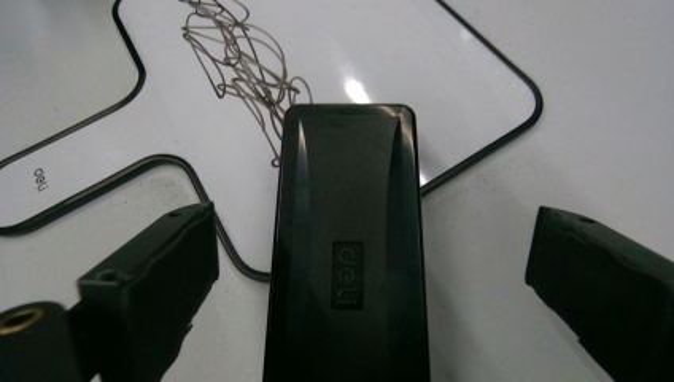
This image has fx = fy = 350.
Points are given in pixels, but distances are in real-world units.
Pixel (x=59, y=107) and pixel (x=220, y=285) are 5.4 inches apart.
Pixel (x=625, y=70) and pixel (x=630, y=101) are 0.7 inches apart.
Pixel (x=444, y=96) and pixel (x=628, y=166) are 3.4 inches apart.
